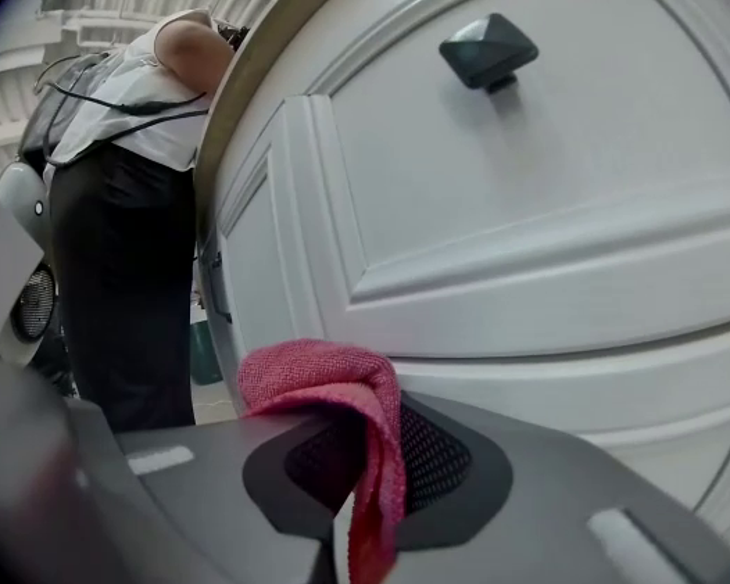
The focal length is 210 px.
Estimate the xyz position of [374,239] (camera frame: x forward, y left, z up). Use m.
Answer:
(0.112, -0.005, 0.029)

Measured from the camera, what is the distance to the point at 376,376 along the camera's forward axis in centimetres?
8.9

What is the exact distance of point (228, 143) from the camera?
11.18 inches

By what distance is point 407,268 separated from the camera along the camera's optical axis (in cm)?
9.9

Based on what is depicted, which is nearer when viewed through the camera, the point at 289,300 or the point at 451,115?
the point at 451,115

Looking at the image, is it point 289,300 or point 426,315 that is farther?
point 289,300

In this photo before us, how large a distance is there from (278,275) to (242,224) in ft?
0.452

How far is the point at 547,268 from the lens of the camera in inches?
2.25

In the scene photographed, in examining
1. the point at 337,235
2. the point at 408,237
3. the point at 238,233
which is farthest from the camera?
the point at 238,233

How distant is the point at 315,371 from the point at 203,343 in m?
2.359

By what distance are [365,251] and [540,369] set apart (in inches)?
3.99

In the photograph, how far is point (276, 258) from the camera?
0.623ft

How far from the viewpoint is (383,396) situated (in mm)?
88

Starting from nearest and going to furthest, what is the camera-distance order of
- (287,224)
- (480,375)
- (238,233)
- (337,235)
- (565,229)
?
(565,229) < (480,375) < (337,235) < (287,224) < (238,233)

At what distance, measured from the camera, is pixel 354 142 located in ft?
0.352

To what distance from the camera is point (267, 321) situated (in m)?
0.238

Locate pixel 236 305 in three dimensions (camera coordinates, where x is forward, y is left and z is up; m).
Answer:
(0.328, 0.215, -0.023)

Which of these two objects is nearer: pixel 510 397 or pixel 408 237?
pixel 510 397

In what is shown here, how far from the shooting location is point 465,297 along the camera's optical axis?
7.9cm

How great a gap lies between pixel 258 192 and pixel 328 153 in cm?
13.6

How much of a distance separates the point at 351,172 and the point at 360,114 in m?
0.037

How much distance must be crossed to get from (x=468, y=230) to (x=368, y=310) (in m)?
0.067

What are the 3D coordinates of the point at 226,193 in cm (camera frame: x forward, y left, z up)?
(29.7, 22.9, 15.9)
